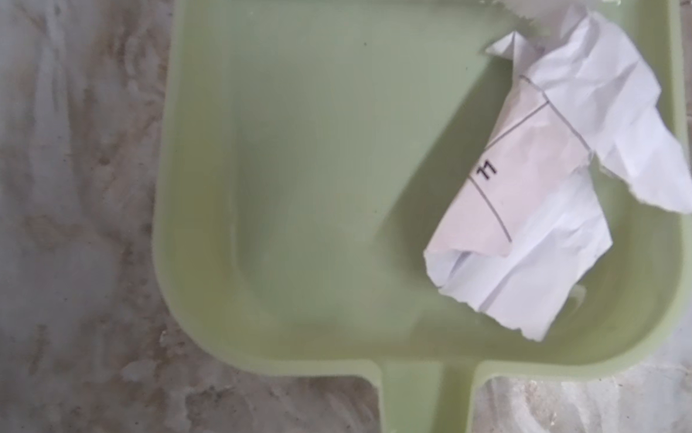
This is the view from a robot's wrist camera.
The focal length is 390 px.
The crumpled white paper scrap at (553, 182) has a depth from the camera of 3.3 in.
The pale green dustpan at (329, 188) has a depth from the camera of 4.6 in.
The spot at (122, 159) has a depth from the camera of 5.9 in.
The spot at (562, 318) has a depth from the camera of 3.8 in.
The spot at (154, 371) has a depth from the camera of 5.8 in.
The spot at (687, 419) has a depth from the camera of 4.1 in.
